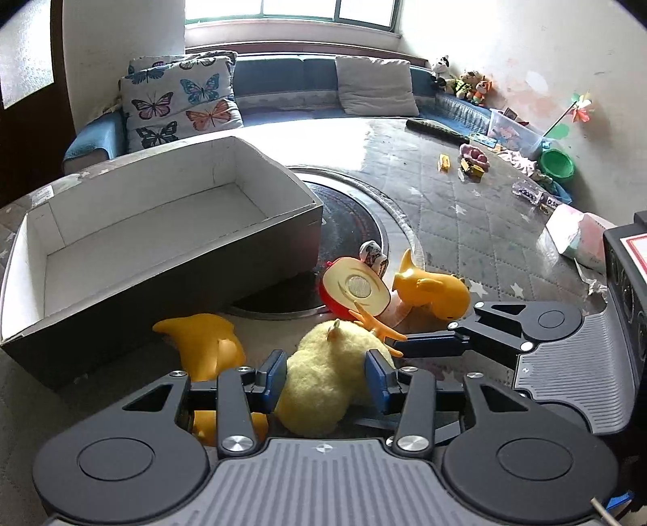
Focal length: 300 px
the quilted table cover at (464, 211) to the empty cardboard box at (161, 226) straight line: 39.9 centimetres
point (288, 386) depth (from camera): 15.5 centimetres
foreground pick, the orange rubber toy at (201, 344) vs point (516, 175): the orange rubber toy at (201, 344)
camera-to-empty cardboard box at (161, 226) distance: 29.7 centimetres
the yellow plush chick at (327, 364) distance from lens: 16.1 centimetres
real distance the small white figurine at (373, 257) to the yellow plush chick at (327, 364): 12.4 centimetres
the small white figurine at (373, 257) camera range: 25.8 centimetres
